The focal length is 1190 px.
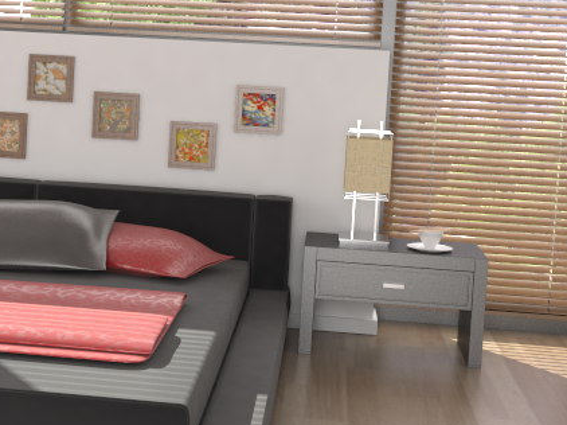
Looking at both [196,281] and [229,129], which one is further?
[229,129]

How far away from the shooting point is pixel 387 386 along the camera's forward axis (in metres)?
4.34

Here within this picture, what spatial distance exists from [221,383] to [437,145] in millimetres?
2142

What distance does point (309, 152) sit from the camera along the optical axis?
5.07 m

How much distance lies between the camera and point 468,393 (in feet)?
14.2

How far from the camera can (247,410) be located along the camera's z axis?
10.7ft

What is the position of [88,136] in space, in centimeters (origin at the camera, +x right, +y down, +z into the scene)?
(-85, -33, 510)

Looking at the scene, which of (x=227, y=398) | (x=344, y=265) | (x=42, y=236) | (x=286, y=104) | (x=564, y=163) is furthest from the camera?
(x=564, y=163)

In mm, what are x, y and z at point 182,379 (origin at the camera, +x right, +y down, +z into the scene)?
(-261, 427, 3075)

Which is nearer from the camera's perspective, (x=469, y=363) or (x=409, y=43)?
(x=469, y=363)

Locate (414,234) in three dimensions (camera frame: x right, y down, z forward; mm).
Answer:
(578, 95, 5386)

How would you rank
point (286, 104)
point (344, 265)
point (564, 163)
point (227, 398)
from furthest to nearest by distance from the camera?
point (564, 163) > point (286, 104) > point (344, 265) > point (227, 398)

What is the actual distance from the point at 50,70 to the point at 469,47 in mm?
1835

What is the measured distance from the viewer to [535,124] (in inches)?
209

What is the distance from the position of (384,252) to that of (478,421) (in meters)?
0.88

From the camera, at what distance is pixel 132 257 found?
4399 millimetres

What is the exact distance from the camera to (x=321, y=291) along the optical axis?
470cm

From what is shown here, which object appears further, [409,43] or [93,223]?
[409,43]

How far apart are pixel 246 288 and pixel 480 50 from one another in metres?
1.51

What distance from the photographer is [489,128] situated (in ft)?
17.4

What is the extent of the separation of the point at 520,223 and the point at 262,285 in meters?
1.21

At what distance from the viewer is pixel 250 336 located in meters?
4.12

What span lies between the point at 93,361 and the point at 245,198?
71.8 inches
